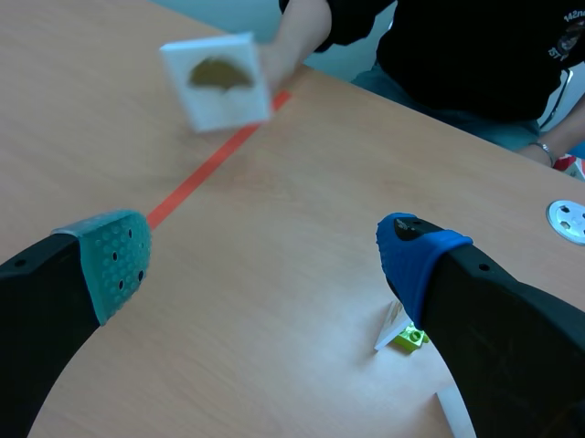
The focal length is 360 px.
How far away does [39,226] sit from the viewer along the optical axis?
16.12 inches

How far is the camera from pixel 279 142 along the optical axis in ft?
1.733

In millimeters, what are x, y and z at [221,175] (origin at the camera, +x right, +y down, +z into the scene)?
(-103, -56, 481)

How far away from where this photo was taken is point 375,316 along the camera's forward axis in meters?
0.388

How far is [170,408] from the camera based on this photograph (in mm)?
319

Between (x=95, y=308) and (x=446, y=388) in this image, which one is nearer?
(x=95, y=308)

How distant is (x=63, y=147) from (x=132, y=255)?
462 millimetres

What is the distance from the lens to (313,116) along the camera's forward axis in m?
0.572

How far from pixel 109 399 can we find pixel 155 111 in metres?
0.398

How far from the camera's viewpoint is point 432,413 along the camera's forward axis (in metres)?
0.337

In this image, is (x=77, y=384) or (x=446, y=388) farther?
(x=446, y=388)

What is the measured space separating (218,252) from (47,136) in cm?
31.1

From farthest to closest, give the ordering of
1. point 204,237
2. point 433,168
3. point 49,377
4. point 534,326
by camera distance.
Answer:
point 433,168, point 204,237, point 49,377, point 534,326

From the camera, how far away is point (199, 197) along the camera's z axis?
457 mm

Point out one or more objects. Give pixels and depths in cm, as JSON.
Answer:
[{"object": "card", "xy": [218, 81], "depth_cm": 38.7}]

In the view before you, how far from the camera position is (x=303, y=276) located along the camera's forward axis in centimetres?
40.7

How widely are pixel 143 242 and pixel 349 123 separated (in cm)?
49.0

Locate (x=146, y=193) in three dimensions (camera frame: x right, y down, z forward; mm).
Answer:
(-192, -30, 451)
